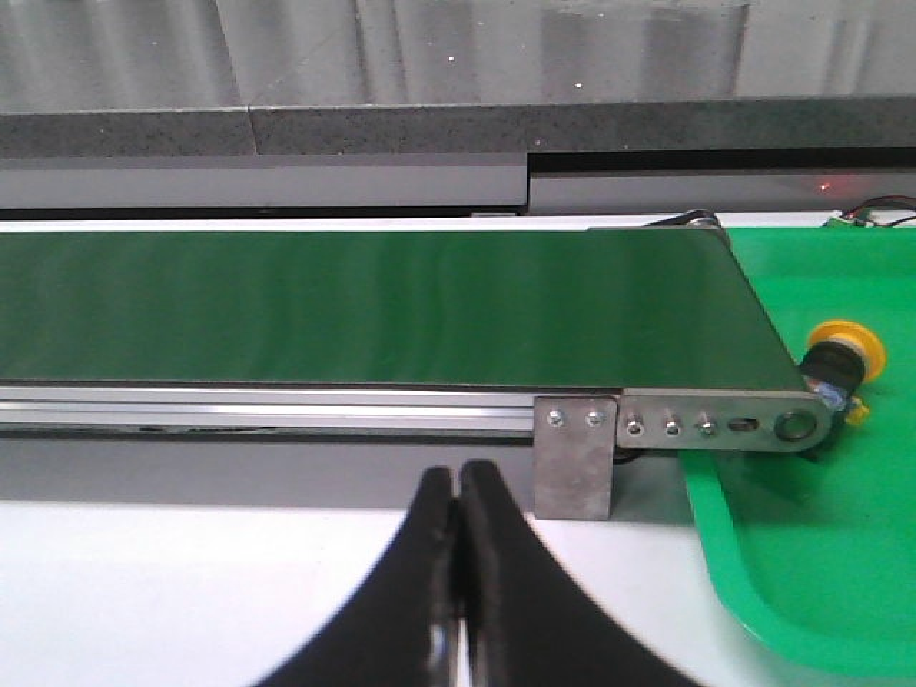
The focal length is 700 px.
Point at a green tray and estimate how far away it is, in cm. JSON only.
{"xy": [830, 573], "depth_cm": 28.8}
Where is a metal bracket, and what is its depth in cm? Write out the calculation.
Location: (576, 458)
Edges: (534, 456), (611, 459)
Size in the image = sqrt((611 - 534)^2 + (459 - 456)^2) = 77 px
Real size: about 3.3 cm
Distance = focal length * real size / size in the image = 700 * 3.3 / 77 = 30.0 cm
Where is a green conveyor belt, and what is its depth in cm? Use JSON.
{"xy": [372, 308], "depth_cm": 35.0}
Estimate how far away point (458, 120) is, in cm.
56.1
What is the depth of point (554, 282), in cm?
36.6
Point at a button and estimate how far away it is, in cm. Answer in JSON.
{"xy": [836, 358], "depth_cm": 36.0}
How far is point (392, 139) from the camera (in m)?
0.572
